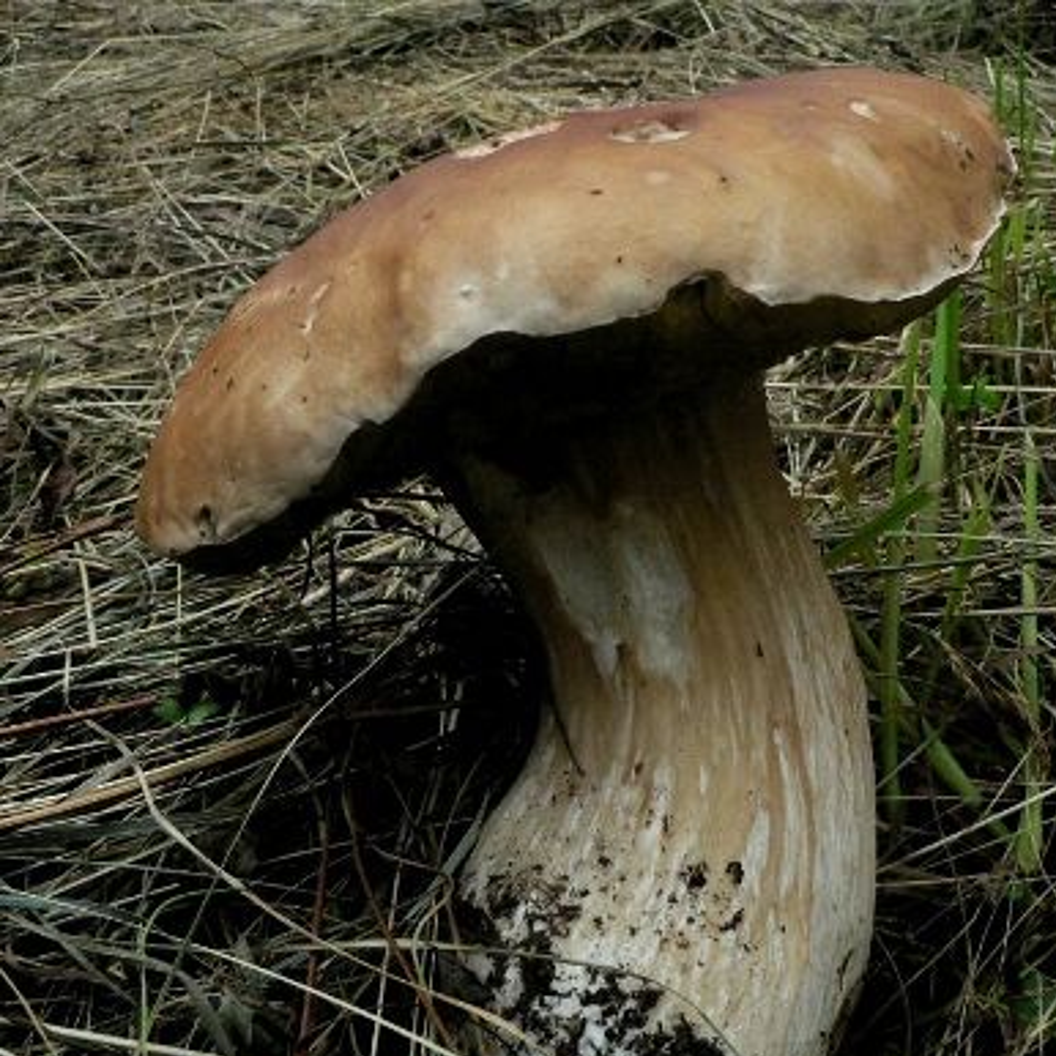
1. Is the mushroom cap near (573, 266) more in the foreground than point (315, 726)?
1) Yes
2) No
1
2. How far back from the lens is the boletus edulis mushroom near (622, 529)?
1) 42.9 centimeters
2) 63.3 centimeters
1
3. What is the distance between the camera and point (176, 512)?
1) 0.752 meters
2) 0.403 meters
2
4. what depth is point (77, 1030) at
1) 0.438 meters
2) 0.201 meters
1
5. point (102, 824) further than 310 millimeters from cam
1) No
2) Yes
2
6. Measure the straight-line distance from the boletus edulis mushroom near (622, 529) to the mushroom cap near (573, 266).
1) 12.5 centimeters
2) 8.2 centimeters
2
